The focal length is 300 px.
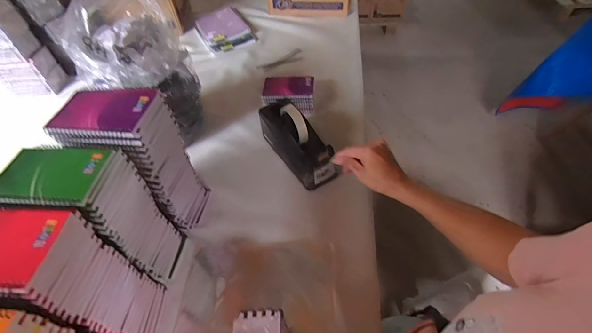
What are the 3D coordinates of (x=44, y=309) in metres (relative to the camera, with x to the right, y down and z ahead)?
(-0.249, 0.142, 0.301)

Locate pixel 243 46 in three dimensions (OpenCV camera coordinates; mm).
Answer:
(-170, -389, 979)

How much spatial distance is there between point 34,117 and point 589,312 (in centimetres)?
116.3

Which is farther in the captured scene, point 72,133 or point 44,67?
point 44,67

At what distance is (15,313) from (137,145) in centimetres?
21.5

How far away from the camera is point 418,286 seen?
124.5 cm

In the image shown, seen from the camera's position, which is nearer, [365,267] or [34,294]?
[34,294]

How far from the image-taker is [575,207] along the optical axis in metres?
1.409

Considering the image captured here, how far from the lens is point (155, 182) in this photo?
1.526ft

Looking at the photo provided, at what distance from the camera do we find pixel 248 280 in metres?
0.521

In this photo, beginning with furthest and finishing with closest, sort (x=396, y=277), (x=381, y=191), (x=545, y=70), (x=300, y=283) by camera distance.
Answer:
(x=545, y=70) → (x=396, y=277) → (x=300, y=283) → (x=381, y=191)

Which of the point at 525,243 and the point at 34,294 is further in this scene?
the point at 525,243

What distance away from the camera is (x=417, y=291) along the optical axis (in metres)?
1.212

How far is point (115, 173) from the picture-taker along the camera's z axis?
390 mm

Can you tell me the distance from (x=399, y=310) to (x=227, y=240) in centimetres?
90.5

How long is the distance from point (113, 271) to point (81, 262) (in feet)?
0.210

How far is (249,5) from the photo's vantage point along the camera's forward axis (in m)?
1.145

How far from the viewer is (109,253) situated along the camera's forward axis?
38.5cm

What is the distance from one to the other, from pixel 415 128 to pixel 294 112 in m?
1.333

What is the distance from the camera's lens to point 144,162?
434 mm

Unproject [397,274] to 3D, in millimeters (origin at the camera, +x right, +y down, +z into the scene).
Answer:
(424, 452, 1266)

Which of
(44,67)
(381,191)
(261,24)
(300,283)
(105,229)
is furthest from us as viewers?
(261,24)

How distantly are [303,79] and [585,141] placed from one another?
1570 mm
